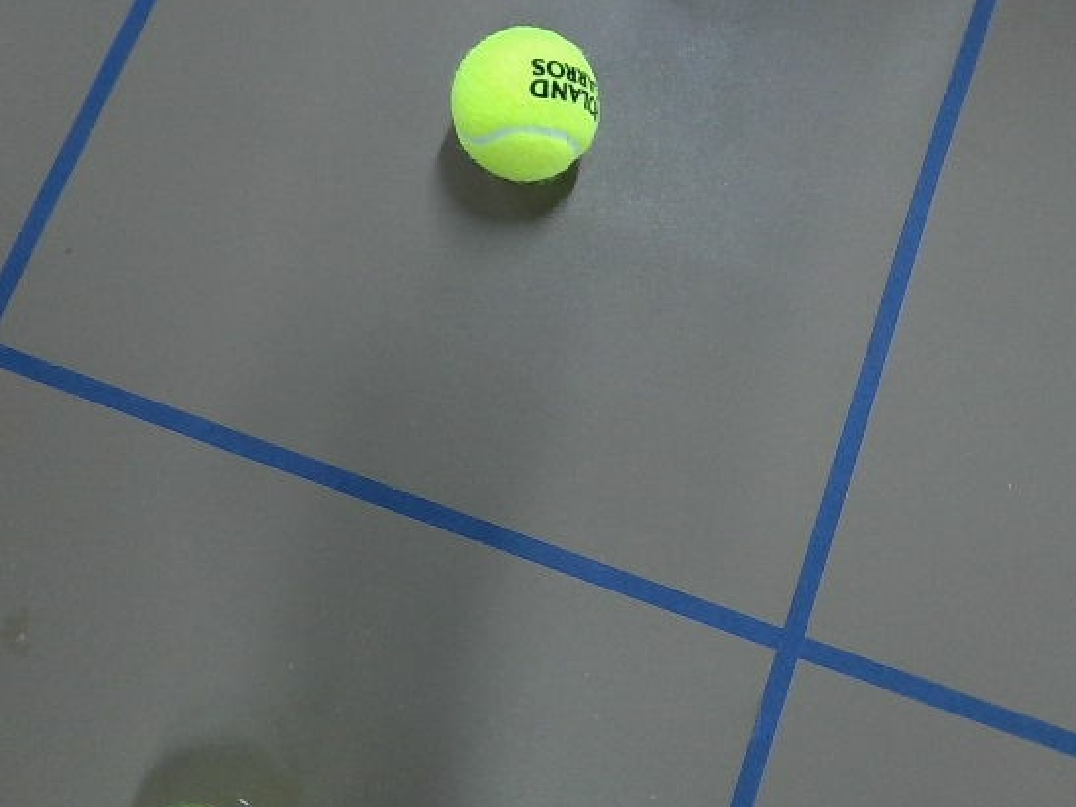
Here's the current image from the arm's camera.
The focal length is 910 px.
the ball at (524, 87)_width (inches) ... 2.6
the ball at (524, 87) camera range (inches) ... 15.2
